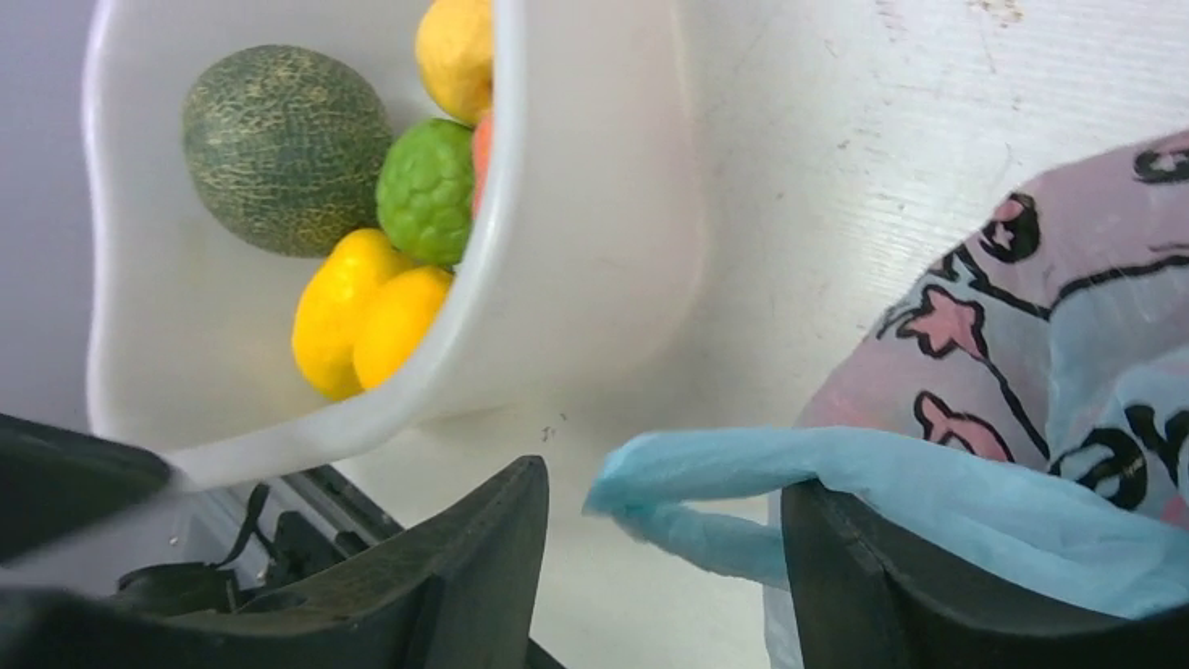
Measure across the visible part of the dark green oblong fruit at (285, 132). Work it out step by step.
Real span ≈ 11.2 cm
Endpoints: (263, 247), (302, 49)
Span in pixels = √((302 − 263)² + (247 − 49)²) = 202 px
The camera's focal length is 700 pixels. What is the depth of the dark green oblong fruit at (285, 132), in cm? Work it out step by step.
Distance = focal length × real span ÷ span in pixels = 700 × 11.2 ÷ 202 = 38.8 cm
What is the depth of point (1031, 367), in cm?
18.4
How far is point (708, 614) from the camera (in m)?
0.32
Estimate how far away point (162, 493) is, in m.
0.18
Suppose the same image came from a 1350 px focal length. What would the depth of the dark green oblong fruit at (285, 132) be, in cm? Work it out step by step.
Distance = focal length × real span ÷ span in pixels = 1350 × 11.2 ÷ 202 = 74.9 cm
